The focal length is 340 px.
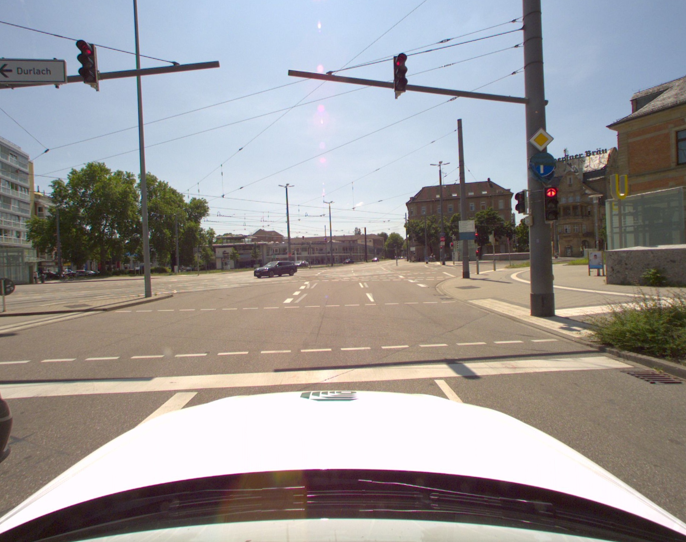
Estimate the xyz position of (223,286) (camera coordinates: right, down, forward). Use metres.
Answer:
(-7.72, 0.97, 21.52)

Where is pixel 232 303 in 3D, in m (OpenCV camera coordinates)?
(-4.26, 1.22, 12.95)

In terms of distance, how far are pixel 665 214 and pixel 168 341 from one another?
23.9 meters

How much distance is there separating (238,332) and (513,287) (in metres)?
12.8

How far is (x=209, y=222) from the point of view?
3040cm

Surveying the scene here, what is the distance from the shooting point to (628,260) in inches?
539

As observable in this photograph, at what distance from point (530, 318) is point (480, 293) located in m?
5.75

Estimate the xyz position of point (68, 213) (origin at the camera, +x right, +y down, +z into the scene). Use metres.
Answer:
(-45.88, -9.40, 54.39)

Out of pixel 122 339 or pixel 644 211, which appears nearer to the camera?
pixel 122 339

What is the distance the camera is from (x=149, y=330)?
768 centimetres

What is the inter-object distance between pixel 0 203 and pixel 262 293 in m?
63.0

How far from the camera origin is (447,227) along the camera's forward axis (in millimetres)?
79997

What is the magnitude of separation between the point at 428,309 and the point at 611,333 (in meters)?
5.22

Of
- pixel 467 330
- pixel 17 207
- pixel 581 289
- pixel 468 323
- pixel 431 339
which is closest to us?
pixel 431 339

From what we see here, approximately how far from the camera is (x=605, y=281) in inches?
572

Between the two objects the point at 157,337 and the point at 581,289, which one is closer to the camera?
the point at 157,337

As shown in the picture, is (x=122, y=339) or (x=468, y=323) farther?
(x=468, y=323)

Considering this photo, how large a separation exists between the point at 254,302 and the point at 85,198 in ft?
206

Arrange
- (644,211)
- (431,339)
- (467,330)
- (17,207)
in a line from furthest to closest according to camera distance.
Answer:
(17,207) > (644,211) > (467,330) > (431,339)

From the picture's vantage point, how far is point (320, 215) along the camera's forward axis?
31929 mm

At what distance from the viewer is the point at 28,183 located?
6185cm

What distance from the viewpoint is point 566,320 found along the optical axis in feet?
26.8

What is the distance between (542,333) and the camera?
707 centimetres
